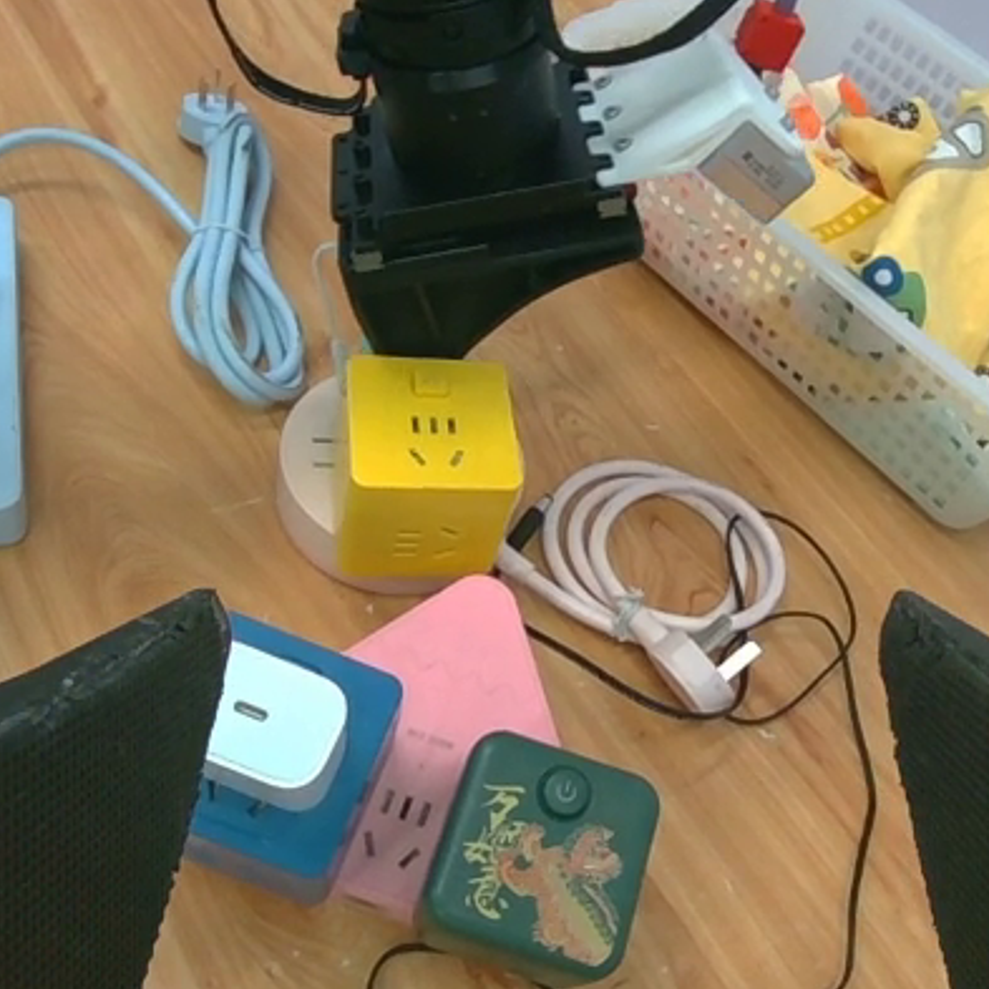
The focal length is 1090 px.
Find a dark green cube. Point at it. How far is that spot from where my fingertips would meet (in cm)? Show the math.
Where the fingertips would meet: at (550, 617), depth: about 14.9 cm
Dark green cube: at (539, 859), depth: about 29.3 cm
Ahead = object depth - fingertip depth = 29.3 - 14.9 = 14.4 cm
Right of the fingertips: about -0.9 cm
Down from the fingertips: about 8.5 cm
Total distance = sqrt(ahead^2 + right^2 + down^2) = sqrt(14.4^2 + (-0.9)^2 + 8.5^2) = 16.7 cm
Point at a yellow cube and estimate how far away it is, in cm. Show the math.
Pixel: (429, 491)
Opposite edges: (343, 465), (522, 465)
Span in the image = 522 - 343 = 179 px
True span: about 6.1 cm
Depth = focal length * true span / span in the image = 1090 * 6.1 / 179 = 37.1 cm
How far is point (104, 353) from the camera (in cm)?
47.3
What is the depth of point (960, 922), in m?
0.115
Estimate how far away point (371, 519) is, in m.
0.381
